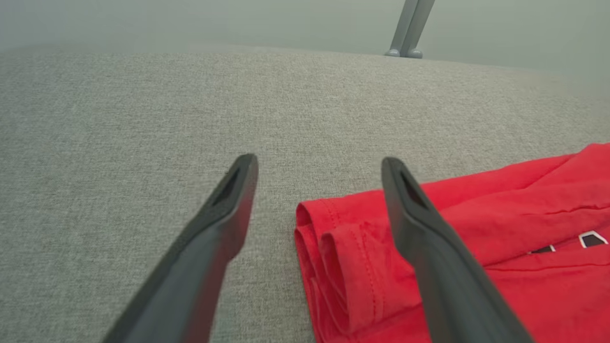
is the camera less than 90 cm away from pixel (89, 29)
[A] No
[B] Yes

B

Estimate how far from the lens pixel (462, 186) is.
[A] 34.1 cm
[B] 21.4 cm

B

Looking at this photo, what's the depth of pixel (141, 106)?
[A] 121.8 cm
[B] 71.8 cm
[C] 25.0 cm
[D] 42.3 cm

C

